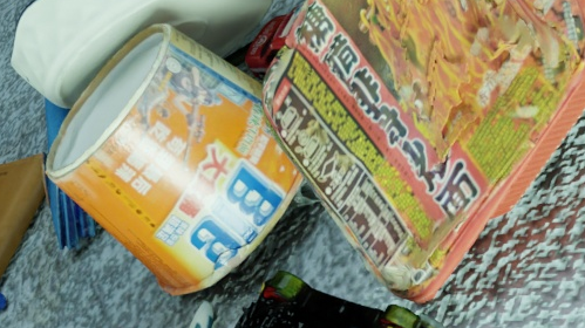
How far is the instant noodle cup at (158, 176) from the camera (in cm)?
67.8
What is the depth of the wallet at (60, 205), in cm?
84.5
